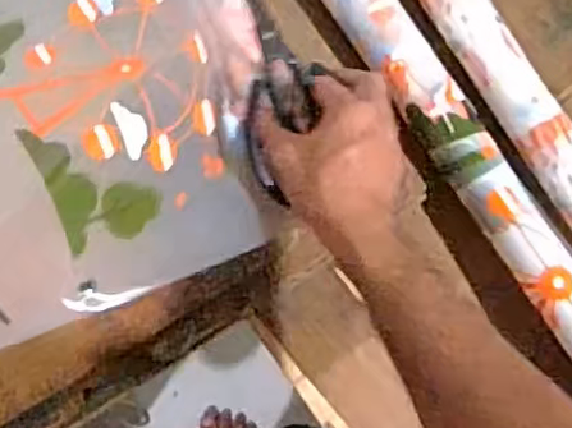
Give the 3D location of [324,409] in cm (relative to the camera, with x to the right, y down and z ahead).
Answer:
(2.8, 15.0, 64.6)

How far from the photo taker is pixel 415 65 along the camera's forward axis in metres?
0.631

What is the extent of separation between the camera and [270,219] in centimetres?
63.3

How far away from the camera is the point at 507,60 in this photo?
2.108 ft

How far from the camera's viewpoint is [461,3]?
651 mm

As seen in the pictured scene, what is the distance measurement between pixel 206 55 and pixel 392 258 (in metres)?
0.198

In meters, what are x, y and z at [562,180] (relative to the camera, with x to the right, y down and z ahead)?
(0.206, -0.026, 0.636)

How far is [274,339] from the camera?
648 millimetres

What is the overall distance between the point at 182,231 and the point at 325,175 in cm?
9.8

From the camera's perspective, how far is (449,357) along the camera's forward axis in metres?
0.466

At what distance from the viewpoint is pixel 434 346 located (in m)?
0.472

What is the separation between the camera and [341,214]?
51.1 cm

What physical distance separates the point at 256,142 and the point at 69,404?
0.246m

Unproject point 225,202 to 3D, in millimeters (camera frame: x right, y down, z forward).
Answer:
(-41, -8, 556)

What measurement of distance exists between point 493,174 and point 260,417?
0.887 meters

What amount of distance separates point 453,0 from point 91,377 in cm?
40.3

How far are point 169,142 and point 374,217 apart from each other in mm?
140

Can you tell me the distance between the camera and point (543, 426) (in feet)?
1.401
